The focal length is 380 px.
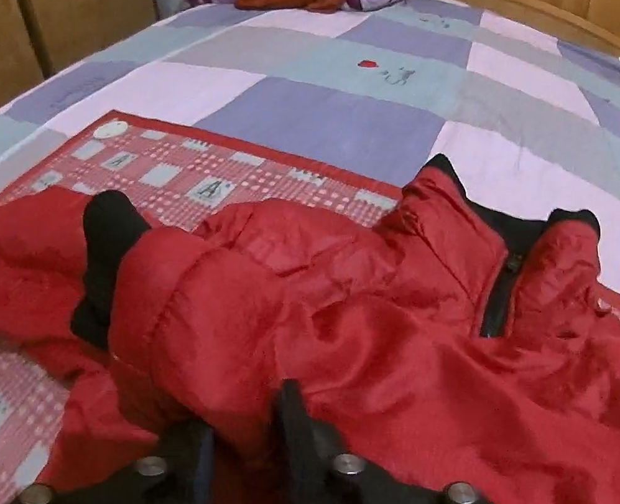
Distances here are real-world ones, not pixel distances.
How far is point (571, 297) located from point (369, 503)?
0.24 meters

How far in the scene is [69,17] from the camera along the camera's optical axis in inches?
54.31

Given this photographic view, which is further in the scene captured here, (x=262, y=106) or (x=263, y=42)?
(x=263, y=42)

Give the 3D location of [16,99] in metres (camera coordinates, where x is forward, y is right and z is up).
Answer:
(0.718, -0.728, 0.424)

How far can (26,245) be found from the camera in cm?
23.6

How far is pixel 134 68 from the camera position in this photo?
73.6cm

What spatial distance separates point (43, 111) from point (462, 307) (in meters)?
0.83

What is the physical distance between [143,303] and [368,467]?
0.07 m

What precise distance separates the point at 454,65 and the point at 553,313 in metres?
0.68

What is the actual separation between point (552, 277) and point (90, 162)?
515 millimetres

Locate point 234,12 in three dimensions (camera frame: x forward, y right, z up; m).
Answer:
(1.081, -0.217, 0.806)

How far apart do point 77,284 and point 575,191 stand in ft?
1.87

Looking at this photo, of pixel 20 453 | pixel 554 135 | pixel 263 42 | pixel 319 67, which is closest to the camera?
pixel 20 453

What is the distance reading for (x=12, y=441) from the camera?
0.20m

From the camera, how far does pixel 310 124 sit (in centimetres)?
50.2

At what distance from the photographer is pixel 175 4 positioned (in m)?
1.86

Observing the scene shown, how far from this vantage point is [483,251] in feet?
0.87

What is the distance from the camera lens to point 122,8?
1.64m

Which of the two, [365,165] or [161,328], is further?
[365,165]

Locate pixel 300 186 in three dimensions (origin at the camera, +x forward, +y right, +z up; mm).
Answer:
(388, -9, 67)

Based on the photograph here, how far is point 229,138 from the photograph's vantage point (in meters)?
0.47

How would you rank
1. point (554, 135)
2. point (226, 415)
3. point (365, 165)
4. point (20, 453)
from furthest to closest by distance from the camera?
point (554, 135) > point (365, 165) > point (20, 453) > point (226, 415)

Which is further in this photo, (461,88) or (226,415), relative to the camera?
(461,88)
